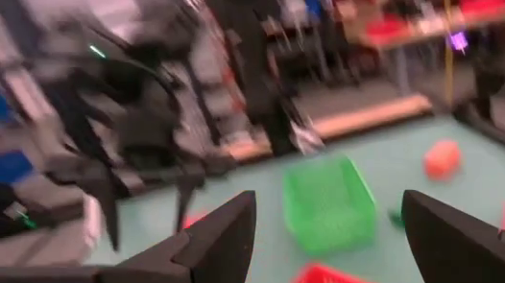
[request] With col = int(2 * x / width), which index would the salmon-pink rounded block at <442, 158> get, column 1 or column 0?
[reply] column 1
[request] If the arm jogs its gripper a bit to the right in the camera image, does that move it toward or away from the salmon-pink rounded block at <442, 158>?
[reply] toward
